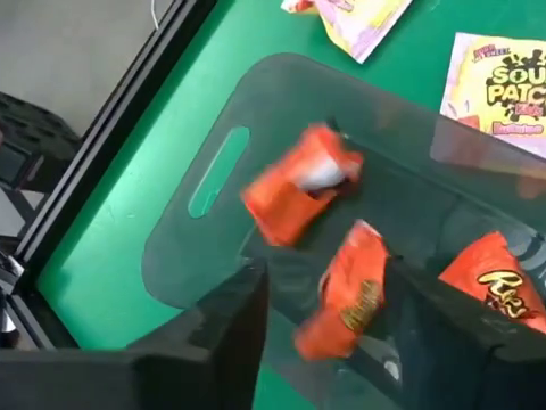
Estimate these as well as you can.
- the packet @ [529, 85] offset from fingertips: 0.121 m to the right, 0.050 m up, 0.118 m forward.
